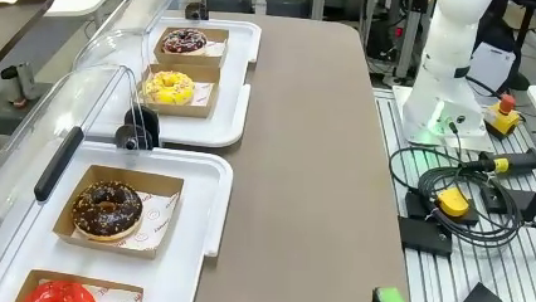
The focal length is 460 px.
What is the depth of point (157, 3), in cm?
67.5
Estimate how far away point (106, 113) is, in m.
0.754
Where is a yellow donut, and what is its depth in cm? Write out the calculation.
Location: (169, 87)
Edges: (145, 88), (194, 88)
Apparent span = 194 − 145 = 49 px
Physical span ≈ 8.6 cm
Depth = focal length × physical span ÷ apparent span = 460 × 8.6 ÷ 49 = 80.7 cm
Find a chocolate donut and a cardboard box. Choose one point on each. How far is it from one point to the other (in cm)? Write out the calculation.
Chocolate donut: at (107, 213), depth ≈ 57.5 cm
Cardboard box: at (162, 189), depth ≈ 62.6 cm
Difference in the image plane ≈ 7.3 cm
Depth difference = 62.6 − 57.5 = 5.1 cm
Straight-line distance = √(difference in the image plane² + depth difference²) = √(7.3² + 5.1²) = 8.9 cm
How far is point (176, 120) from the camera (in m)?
0.755
